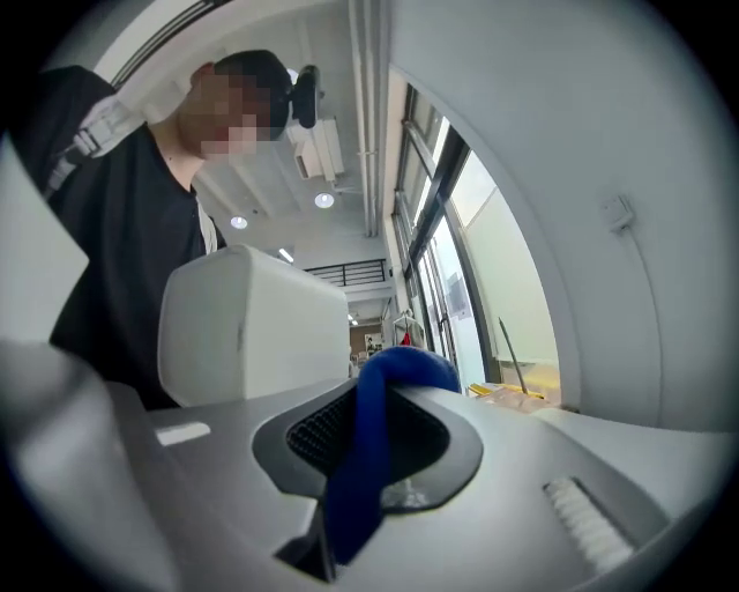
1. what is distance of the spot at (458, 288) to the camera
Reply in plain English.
From the viewpoint of this photo, the spot at (458, 288) is 1.71 m away.
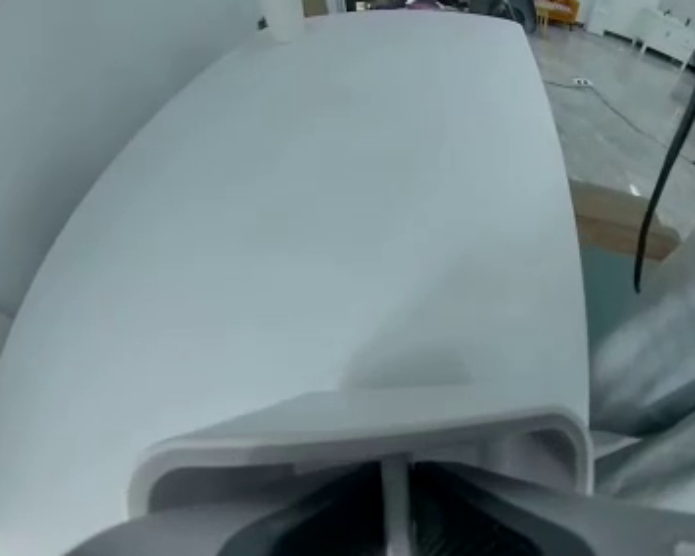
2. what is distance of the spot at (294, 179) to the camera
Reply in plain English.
From the viewpoint of this photo, the spot at (294, 179) is 0.26 m away.
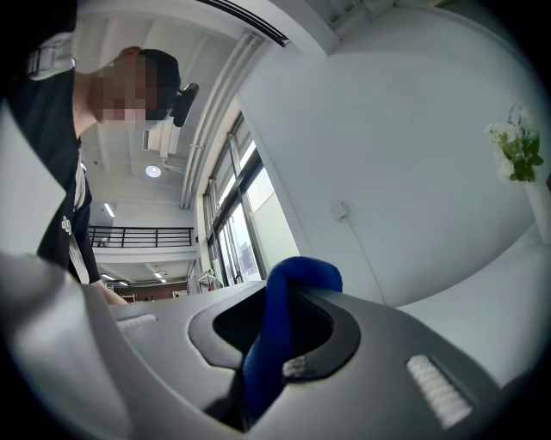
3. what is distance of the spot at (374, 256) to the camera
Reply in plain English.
From the viewpoint of this photo, the spot at (374, 256) is 0.52 m away.
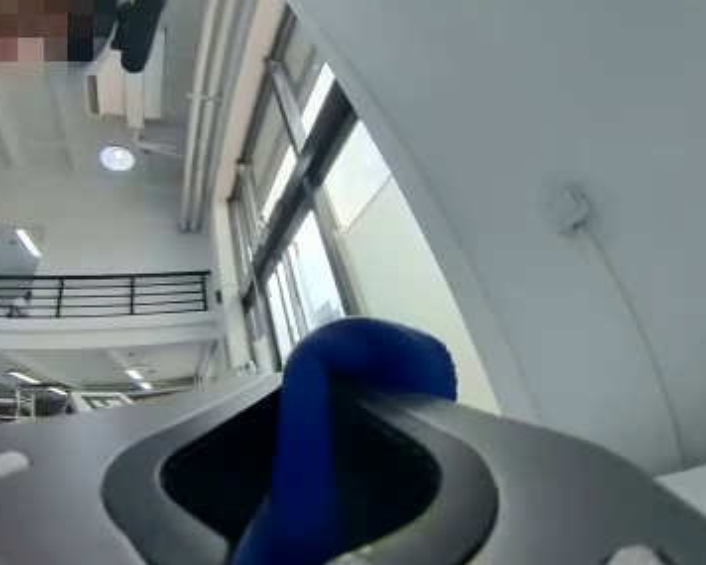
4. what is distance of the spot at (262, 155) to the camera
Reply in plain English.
From the viewpoint of this photo, the spot at (262, 155) is 3.34 m away.
